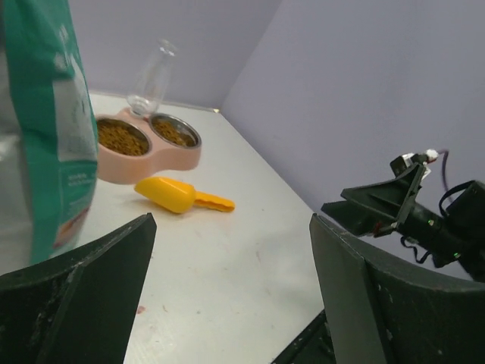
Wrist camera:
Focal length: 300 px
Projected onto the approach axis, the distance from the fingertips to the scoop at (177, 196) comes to 247 millimetres.
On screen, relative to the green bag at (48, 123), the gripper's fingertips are lower.
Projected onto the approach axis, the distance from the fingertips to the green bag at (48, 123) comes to 64 millimetres.
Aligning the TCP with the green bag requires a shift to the left.
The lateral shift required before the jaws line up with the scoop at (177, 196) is 114 millimetres to the left.
